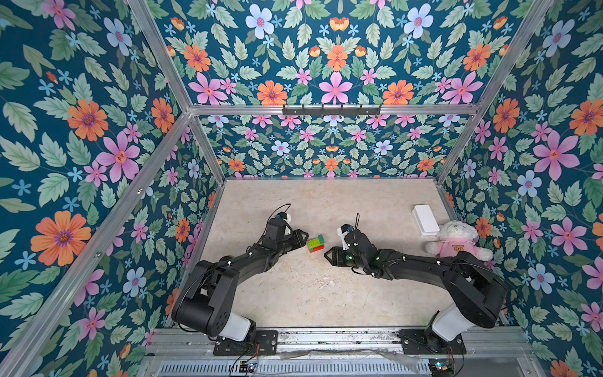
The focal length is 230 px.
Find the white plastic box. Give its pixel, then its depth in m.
(424, 215), 1.017 m
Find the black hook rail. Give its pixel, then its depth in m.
(304, 111), 0.944 m
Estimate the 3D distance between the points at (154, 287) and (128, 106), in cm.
58.4
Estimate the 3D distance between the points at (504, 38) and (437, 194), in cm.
64.9
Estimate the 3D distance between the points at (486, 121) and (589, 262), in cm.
59.3
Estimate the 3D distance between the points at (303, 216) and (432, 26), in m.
0.84
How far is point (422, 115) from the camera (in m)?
0.99
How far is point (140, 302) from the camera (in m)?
0.73
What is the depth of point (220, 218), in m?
1.08
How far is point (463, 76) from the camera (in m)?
0.86
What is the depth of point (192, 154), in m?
1.02
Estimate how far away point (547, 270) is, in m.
0.70
